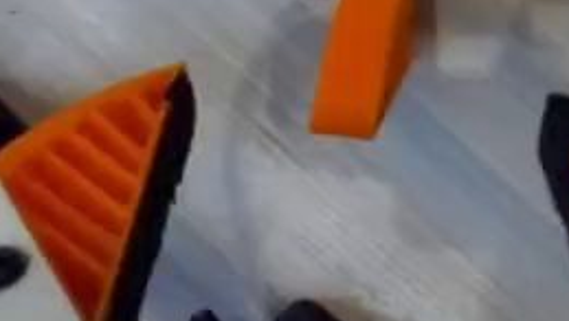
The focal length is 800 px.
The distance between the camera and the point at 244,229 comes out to 35.2 cm.
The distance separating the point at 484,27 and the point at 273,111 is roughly 9.2 cm.
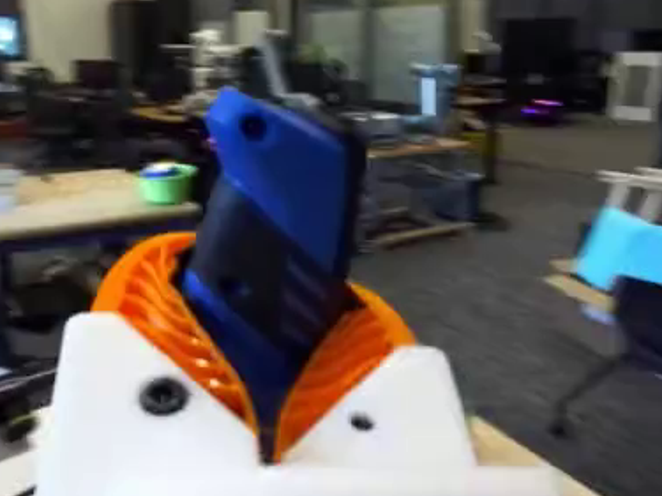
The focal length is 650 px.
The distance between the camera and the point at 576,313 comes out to 354.6 cm.
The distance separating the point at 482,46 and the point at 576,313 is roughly 330.5 cm.
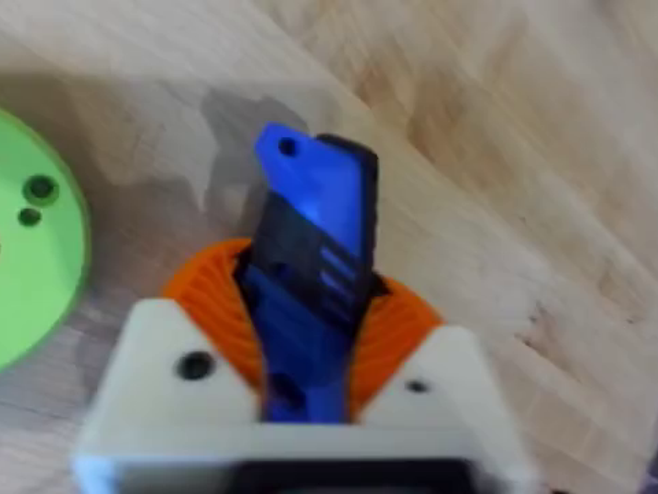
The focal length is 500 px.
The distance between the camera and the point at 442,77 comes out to 23.3 cm.
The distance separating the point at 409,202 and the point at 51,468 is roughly 18.3 cm.
